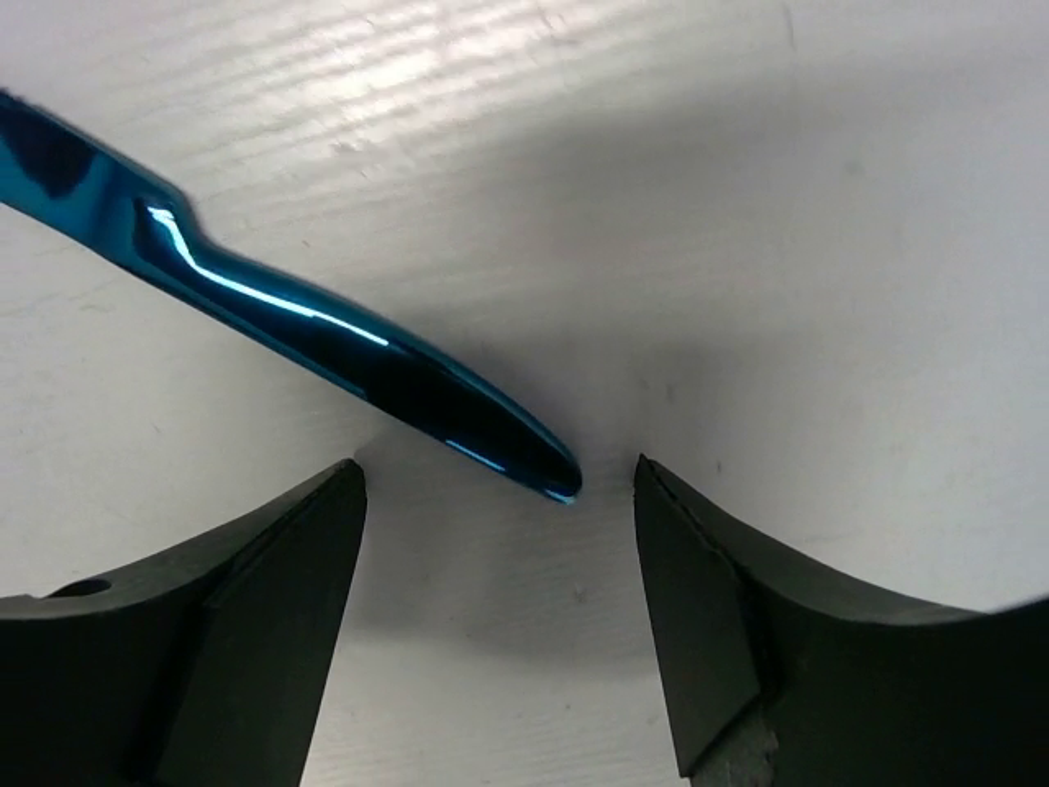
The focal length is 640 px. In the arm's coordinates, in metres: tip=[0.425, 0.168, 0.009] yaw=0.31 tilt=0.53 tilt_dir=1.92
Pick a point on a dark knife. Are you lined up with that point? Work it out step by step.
Dark knife: at (63, 179)
Going straight down, the gripper lands at: (497, 474)
Error right in the image: about -0.081 m
Error up in the image: about 0.065 m
Image right, in the arm's axes = (cos(yaw), sin(yaw)) = (cos(0.31), sin(0.31)) = (0.952, 0.305)
Image up, in the arm's axes = (-sin(yaw), cos(yaw)) = (-0.305, 0.952)
Move = error right * image right + error up * image up = -0.081 * (0.952, 0.305) + 0.065 * (-0.305, 0.952) = (-0.097, 0.037) m
Target = tip + move = (0.425, 0.168) + (-0.097, 0.037) = (0.328, 0.205) m
Distance to move = sqrt((-0.097)^2 + 0.037^2) = 0.104 m
Lined up (within 0.02 m)? 0.104 >= 0.02, so no
